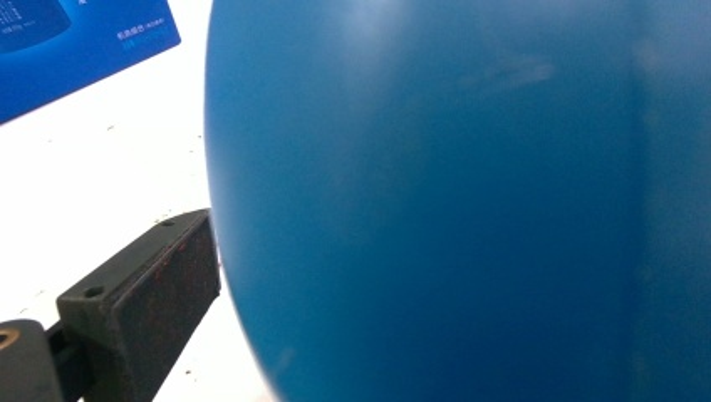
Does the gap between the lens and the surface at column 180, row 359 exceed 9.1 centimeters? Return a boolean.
True

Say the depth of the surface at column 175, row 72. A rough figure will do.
34 centimeters.

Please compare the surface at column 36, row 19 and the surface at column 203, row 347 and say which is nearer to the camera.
The surface at column 203, row 347.

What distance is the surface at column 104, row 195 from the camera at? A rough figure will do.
24 centimeters.

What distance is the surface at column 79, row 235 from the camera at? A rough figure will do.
21 centimeters.

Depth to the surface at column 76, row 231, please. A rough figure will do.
22 centimeters.

